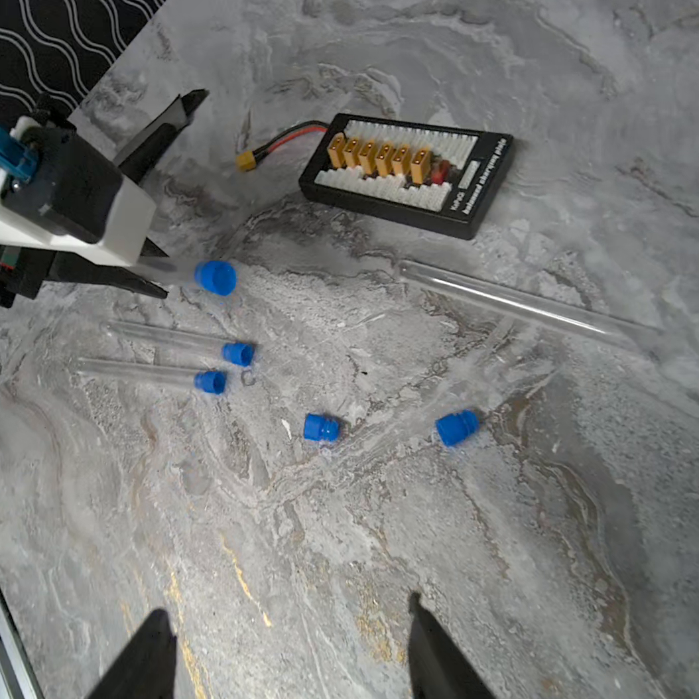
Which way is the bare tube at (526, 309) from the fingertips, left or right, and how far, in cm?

Something like 13.9 cm to the right.

